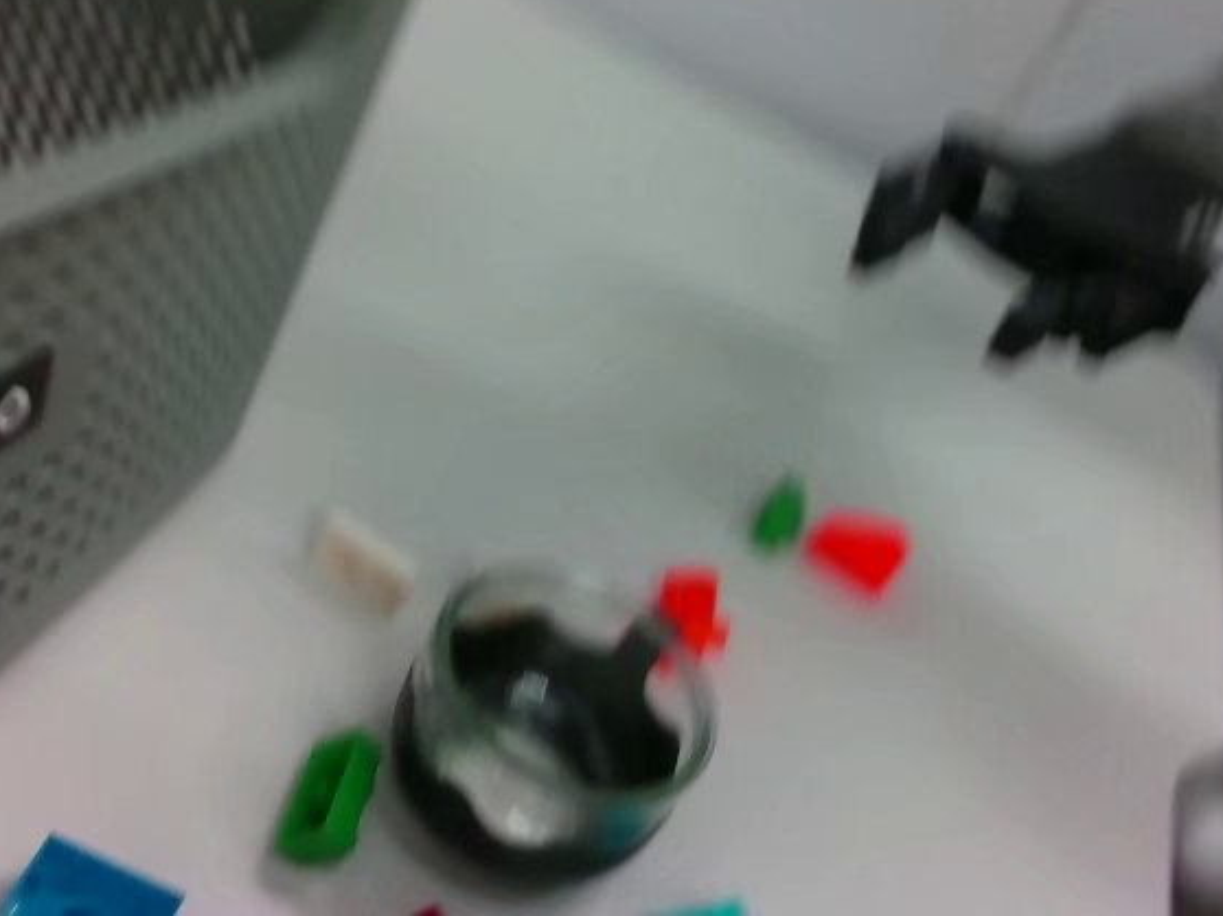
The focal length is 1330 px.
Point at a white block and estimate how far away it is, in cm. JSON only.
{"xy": [362, 557], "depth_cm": 38.7}
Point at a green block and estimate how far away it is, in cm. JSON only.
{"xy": [332, 796], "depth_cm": 31.9}
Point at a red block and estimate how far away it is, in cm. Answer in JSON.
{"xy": [687, 608], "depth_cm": 41.9}
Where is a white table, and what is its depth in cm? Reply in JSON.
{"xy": [579, 347], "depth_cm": 54.3}
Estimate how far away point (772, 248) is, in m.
0.69
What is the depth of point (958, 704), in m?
0.46
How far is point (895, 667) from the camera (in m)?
0.46
